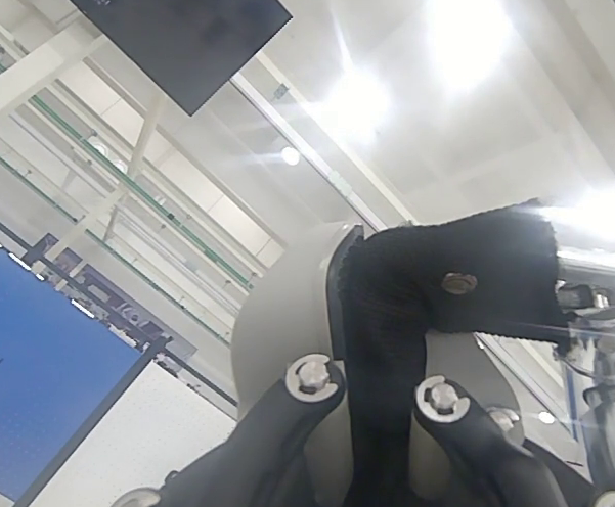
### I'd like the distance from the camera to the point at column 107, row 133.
27.9 feet

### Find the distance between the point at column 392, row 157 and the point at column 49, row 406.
18.4 feet

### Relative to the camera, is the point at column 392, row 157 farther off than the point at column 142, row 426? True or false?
true

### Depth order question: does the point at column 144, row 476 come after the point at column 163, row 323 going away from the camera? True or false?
false

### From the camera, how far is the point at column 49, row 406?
8.9 feet

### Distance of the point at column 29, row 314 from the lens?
8.9 feet

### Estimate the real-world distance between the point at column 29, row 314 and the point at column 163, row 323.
20.9 feet

